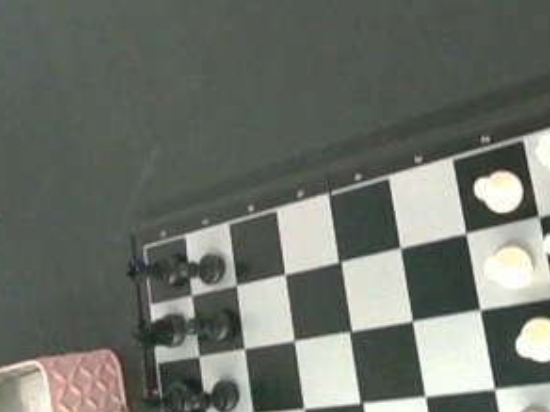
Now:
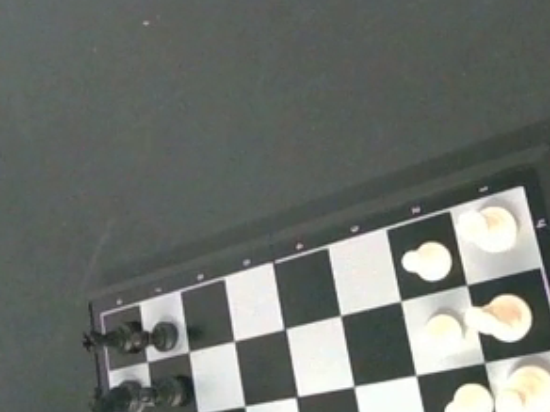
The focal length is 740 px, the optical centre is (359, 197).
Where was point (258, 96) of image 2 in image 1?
[316, 25]
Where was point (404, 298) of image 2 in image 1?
[469, 230]
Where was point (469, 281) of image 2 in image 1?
[542, 212]
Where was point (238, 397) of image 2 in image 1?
[287, 332]
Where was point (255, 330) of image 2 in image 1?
[307, 263]
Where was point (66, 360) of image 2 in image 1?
[108, 289]
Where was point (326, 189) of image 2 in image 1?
[386, 120]
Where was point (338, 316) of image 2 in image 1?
[397, 249]
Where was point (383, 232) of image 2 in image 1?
[449, 162]
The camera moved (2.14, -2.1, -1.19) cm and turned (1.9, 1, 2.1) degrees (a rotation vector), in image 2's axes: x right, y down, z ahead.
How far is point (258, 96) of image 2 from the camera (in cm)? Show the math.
Match in image 1: (316, 25)
Lens distortion: small
With the camera's turn undone = (316, 25) rotated by (-1.9, -1, -2.1) degrees = (298, 52)
Disparity in y = 52 - 96 = -44 px
Pixels from centre = 52 - 197 = -145 px
Depth = (focal length * move down - pixels from centre * move ahead) / disparity = (740 * (-2.1) - (-145) * (-1.19)) / (-44) = (-1554 - 172.55) / (-44) = -1726.55 / (-44) = 39.2 cm
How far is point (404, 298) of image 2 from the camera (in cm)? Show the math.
Match in image 1: (469, 230)
Lens distortion: small
With the camera's turn undone = (469, 230) rotated by (-1.9, -1, -2.1) degrees = (458, 251)
Disparity in x = 458 - 404 = 54 px
Pixels from centre = 458 - 359 = 99 px
Depth = (focal length * move right - pixels from centre * move ahead) / disparity = (740 * 2.14 - 99 * (-1.19)) / 54 = (1583.6 - (-117.81)) / 54 = 1701.41 / 54 = 31.5 cm
